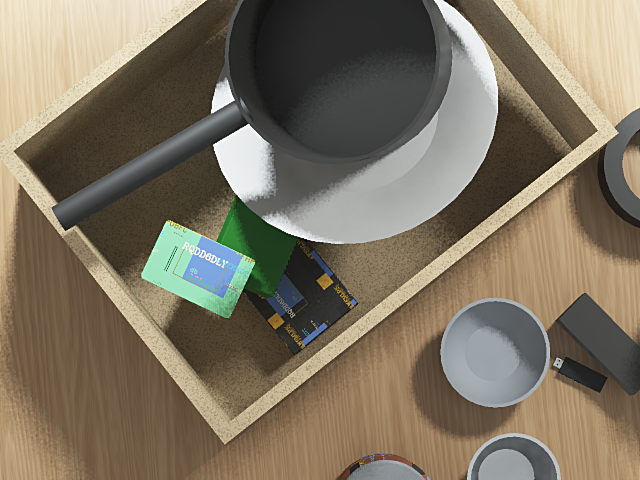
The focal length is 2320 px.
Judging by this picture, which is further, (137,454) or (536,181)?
(137,454)

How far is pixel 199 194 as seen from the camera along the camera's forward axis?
2.015 meters

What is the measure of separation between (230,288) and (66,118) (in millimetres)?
197

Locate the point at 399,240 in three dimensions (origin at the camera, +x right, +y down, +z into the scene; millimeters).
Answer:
(69, 0, 2012)

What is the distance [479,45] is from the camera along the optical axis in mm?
1895

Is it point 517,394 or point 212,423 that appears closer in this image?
point 212,423

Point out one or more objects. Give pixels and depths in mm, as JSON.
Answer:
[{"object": "card", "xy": [198, 269], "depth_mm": 1941}, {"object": "pot", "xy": [308, 88], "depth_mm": 1894}]

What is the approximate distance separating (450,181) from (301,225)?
0.125m

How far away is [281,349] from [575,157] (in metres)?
0.326

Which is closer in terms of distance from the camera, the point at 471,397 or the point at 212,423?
the point at 212,423

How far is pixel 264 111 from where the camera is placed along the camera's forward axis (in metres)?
1.878

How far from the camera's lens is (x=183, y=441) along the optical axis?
2.002m

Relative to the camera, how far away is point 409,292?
1.841 metres

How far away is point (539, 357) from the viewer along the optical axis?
6.519 feet

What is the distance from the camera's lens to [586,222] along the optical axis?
2016mm

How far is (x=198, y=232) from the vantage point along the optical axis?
2.013 metres

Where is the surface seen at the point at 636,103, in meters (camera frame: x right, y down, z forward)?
(0.276, -0.119, 2.023)

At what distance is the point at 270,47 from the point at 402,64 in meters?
0.110
